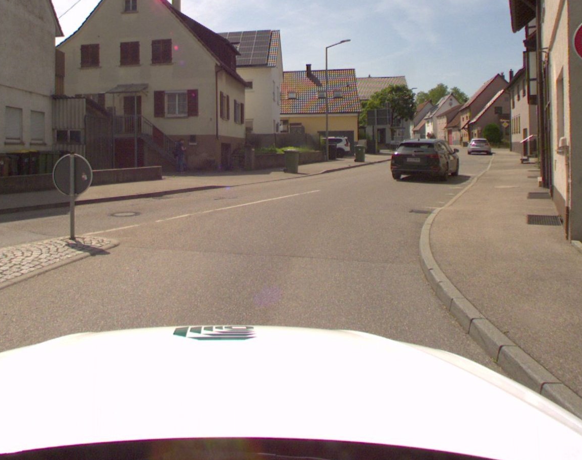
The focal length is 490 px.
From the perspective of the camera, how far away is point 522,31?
608cm

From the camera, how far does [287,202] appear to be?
1148cm

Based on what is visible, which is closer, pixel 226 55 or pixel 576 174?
pixel 576 174

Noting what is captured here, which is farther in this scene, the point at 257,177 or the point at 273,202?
the point at 257,177

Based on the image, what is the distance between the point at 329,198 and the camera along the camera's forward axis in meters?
12.5

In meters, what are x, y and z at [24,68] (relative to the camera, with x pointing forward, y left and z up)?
(16.17, 9.92, 5.78)

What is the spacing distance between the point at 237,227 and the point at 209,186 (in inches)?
297

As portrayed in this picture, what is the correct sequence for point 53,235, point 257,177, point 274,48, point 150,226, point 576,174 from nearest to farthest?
1. point 576,174
2. point 53,235
3. point 150,226
4. point 257,177
5. point 274,48

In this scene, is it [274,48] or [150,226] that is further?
[274,48]

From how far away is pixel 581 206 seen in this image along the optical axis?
7.04 m

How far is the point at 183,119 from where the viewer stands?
23723 mm

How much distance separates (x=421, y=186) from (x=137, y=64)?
15.6 meters

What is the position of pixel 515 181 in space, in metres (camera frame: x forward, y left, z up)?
(17.00, -6.88, 1.63)

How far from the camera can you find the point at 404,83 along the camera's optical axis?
69049 mm

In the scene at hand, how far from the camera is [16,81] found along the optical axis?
15.7 meters

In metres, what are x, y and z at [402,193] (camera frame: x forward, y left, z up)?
(13.91, -2.82, 1.02)

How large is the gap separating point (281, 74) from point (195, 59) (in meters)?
19.3

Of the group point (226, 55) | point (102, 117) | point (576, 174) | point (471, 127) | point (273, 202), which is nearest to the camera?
point (576, 174)

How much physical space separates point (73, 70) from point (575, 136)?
2364 cm

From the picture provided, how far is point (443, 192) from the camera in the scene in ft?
47.8

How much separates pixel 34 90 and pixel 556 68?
17366 mm

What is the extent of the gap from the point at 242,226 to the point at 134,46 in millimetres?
18780

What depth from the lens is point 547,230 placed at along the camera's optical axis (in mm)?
8036
